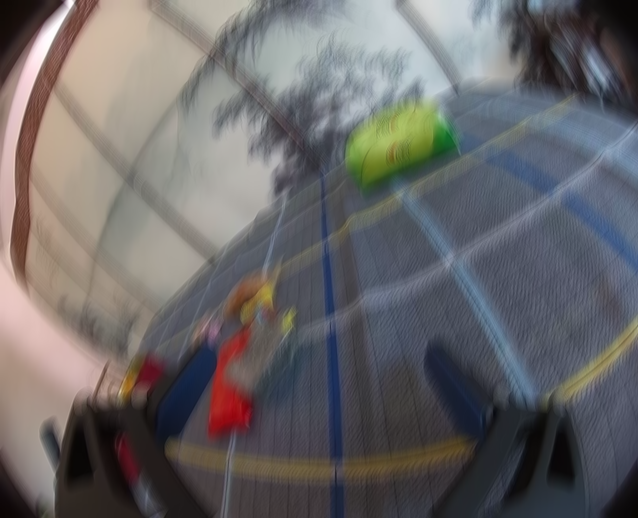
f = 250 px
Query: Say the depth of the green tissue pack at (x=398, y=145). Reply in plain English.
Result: Looking through the camera, the green tissue pack at (x=398, y=145) is about 23.7cm away.
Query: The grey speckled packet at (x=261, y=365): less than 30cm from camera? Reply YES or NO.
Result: YES.
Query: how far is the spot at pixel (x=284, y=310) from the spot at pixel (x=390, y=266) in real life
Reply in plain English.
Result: The spot at pixel (x=390, y=266) and the spot at pixel (x=284, y=310) are 11.4cm apart.
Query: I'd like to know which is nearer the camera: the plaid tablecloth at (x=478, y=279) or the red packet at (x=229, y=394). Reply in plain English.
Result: Of the plaid tablecloth at (x=478, y=279) and the red packet at (x=229, y=394), the shallower in depth is the plaid tablecloth.
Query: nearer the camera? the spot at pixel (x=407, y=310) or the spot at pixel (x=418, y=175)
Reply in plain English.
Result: From the camera's viewpoint, the closer of the spot at pixel (x=407, y=310) and the spot at pixel (x=418, y=175) is the spot at pixel (x=407, y=310).
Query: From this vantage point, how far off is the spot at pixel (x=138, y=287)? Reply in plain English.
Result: From the viewpoint of this photo, the spot at pixel (x=138, y=287) is 92.3cm away.
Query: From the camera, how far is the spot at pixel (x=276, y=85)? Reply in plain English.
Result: Measured from the camera, the spot at pixel (x=276, y=85) is 48.5cm away.
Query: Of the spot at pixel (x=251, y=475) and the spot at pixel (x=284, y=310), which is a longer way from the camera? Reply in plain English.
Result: Between the spot at pixel (x=251, y=475) and the spot at pixel (x=284, y=310), the greater distance from the camera belongs to the spot at pixel (x=284, y=310).
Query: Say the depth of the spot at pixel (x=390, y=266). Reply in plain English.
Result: Measured from the camera, the spot at pixel (x=390, y=266) is 18.4cm away.
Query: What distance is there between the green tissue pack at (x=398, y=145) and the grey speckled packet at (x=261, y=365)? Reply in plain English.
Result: The grey speckled packet at (x=261, y=365) lies at a distance from the green tissue pack at (x=398, y=145) of about 25.5cm.
